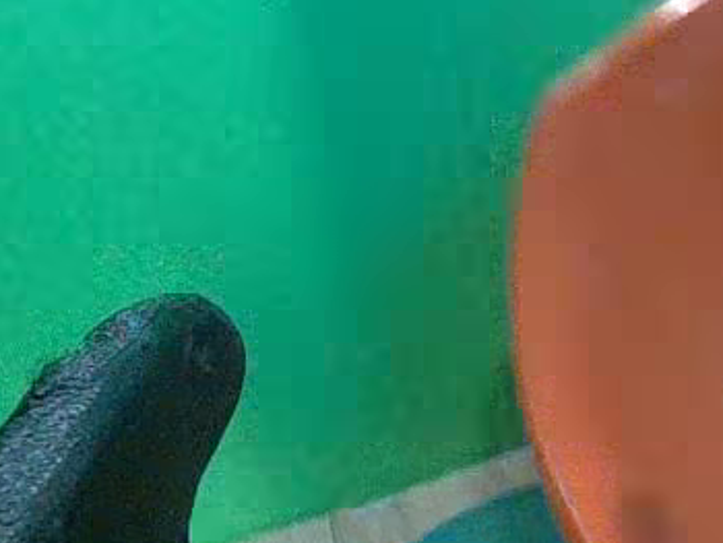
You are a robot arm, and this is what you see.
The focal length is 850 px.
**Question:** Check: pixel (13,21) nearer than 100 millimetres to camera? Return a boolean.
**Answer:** False

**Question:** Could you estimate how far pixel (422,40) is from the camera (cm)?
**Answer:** Somewhere near 30.3 centimetres.

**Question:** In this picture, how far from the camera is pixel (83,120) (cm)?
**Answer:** About 28.2 centimetres from the camera.

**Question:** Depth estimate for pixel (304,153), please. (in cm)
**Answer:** It's roughly 30.7 centimetres from the lens.

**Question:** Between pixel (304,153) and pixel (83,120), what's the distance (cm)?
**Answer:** Roughly 7.5 centimetres in a straight line.

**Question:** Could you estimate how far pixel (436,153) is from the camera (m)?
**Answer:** I'd estimate 0.321 metres.

